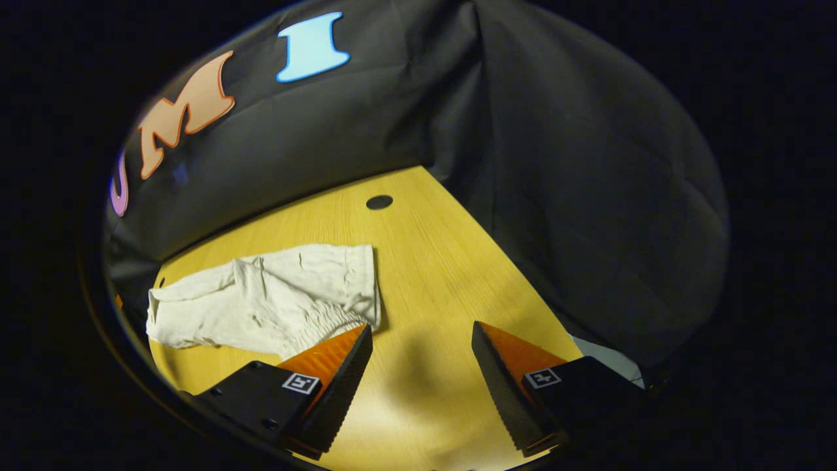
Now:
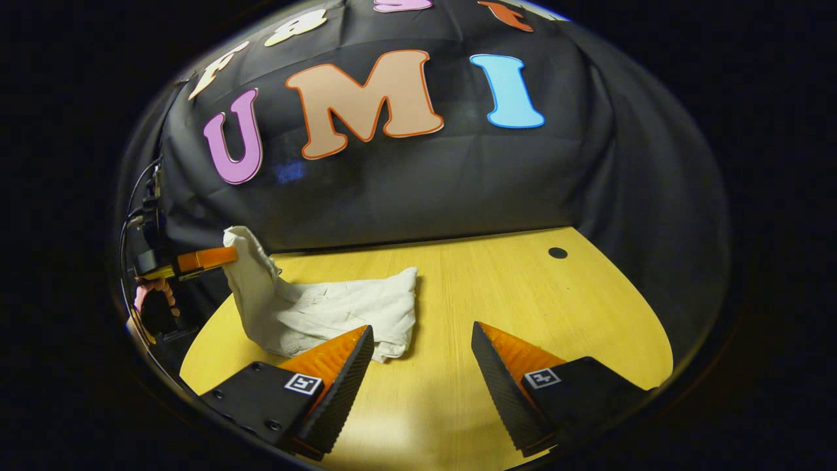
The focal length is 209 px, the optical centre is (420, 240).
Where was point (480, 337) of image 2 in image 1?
on the gripper
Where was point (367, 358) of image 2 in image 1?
on the gripper
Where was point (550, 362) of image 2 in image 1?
on the gripper
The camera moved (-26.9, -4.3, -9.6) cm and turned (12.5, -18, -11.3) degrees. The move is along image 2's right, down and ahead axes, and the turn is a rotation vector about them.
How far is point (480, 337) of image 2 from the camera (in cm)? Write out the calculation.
In image 1: it moves with the camera, so can't triangulate
Depth ≈ 13.4 cm
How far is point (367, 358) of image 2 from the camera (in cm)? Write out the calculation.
In image 1: it moves with the camera, so can't triangulate
Depth ≈ 12.1 cm
